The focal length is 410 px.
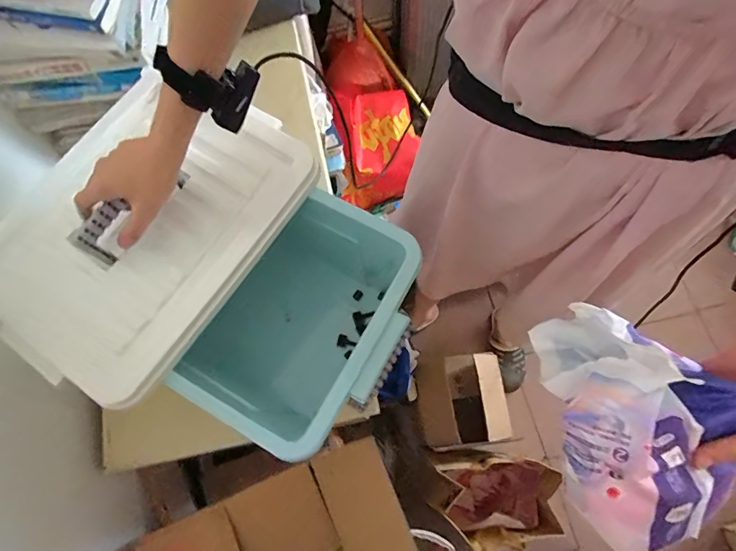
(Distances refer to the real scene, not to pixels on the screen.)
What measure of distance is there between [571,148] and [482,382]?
0.784 metres

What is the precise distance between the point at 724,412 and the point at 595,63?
295 mm

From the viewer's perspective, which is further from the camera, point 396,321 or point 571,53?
point 396,321

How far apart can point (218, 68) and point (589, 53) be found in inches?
12.37

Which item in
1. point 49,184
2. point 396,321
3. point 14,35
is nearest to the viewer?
point 396,321

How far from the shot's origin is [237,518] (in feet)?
2.117

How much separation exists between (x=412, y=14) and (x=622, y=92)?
1153 mm

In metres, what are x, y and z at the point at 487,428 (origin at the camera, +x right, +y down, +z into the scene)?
(0.287, 0.372, 0.990)

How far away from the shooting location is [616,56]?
28.8 cm

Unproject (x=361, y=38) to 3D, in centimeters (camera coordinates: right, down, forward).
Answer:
(-2.3, -76.7, 137.7)

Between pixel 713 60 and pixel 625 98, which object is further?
pixel 625 98

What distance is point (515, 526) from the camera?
35.72 inches

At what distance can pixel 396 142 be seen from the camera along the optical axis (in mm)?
1315

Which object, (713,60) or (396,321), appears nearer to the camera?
(713,60)

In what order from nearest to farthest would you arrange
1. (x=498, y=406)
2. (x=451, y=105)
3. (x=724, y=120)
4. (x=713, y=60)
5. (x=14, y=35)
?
(x=713, y=60) < (x=724, y=120) < (x=451, y=105) < (x=14, y=35) < (x=498, y=406)

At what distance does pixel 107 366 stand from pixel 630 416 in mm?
522

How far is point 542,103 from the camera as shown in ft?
1.091

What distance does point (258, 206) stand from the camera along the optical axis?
516 mm

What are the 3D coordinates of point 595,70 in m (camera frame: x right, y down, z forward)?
(0.158, -0.142, 0.297)

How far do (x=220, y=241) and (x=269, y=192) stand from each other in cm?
8.5

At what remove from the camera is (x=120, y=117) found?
0.582m

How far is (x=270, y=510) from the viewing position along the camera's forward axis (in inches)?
26.19

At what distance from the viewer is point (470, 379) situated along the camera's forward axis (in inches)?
41.62
